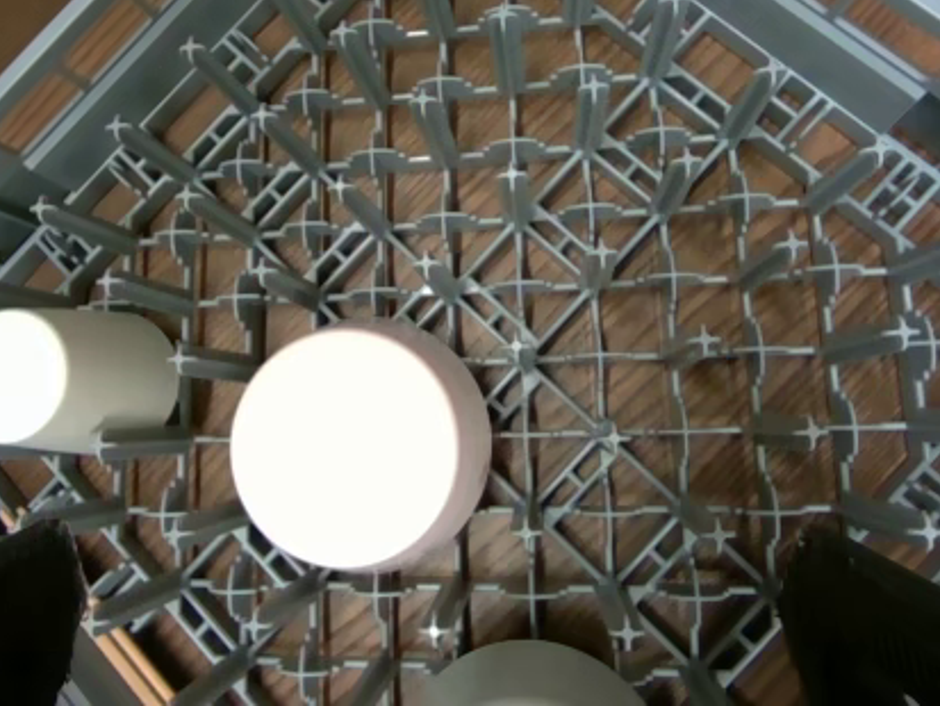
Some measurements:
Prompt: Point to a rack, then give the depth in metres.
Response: x=731, y=319, 0.366 m

